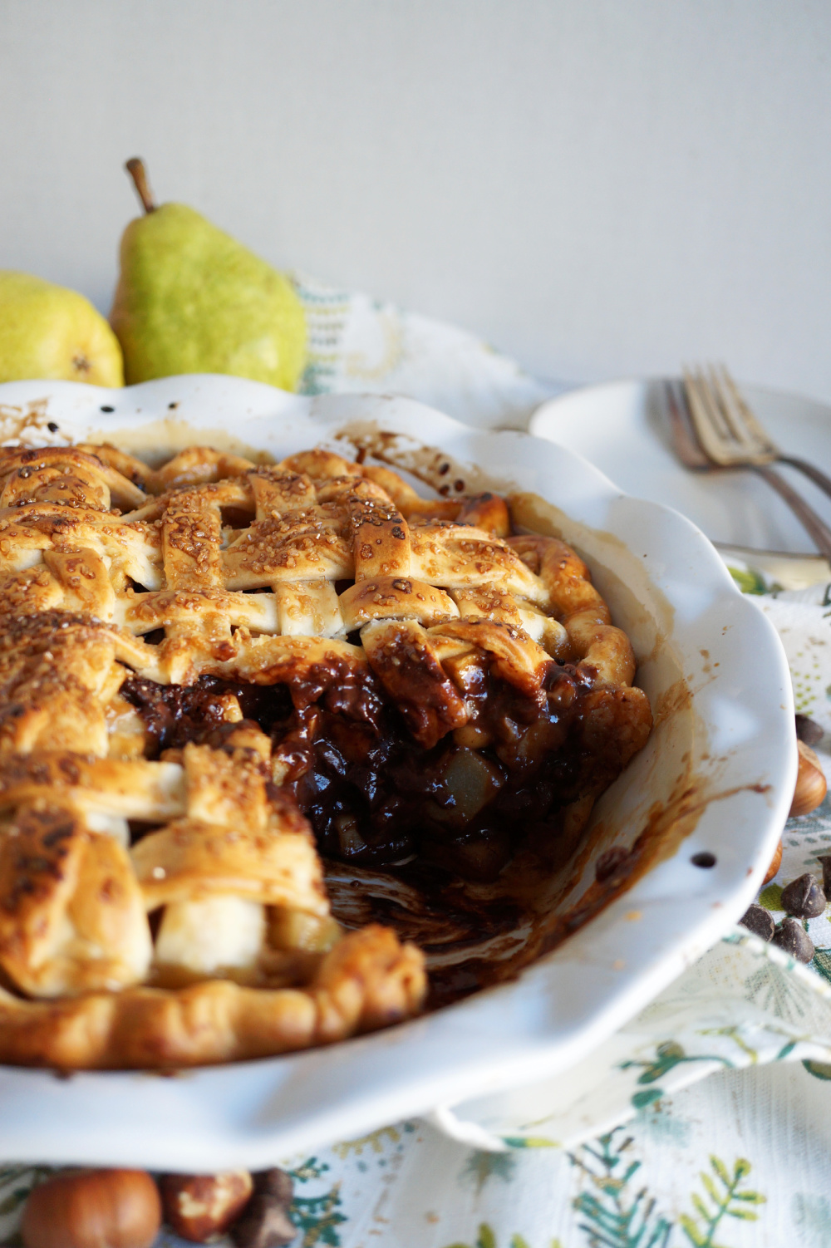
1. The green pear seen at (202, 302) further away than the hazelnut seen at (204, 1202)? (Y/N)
Y
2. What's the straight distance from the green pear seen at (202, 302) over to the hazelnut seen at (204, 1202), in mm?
340
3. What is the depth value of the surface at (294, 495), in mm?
411
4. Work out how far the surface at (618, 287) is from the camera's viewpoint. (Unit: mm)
728
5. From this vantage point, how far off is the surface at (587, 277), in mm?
722
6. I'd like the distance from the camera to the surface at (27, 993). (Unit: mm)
278
